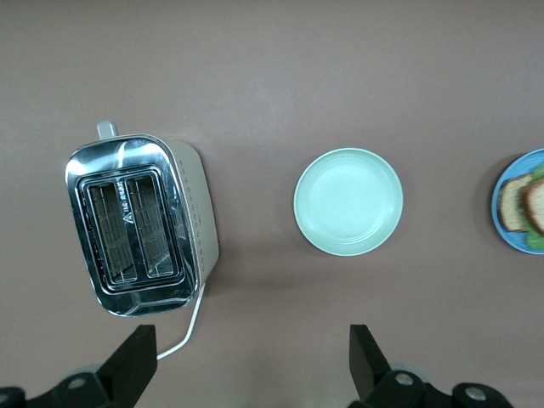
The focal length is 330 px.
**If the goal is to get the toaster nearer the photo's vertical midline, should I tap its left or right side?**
left

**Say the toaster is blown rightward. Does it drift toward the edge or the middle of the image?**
the middle

